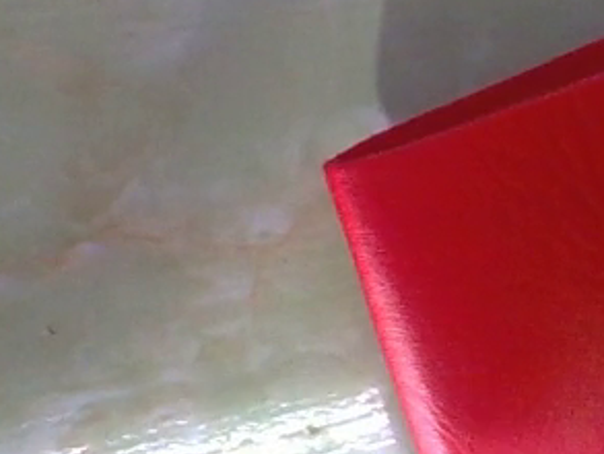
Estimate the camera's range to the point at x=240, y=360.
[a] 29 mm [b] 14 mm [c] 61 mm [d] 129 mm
[d]

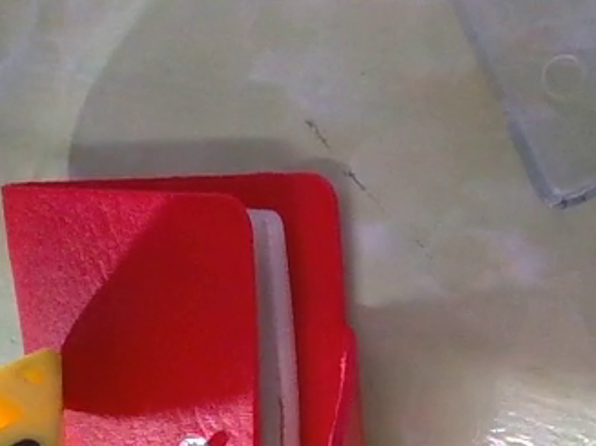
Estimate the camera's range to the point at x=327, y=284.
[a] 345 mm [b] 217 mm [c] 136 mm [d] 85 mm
[c]

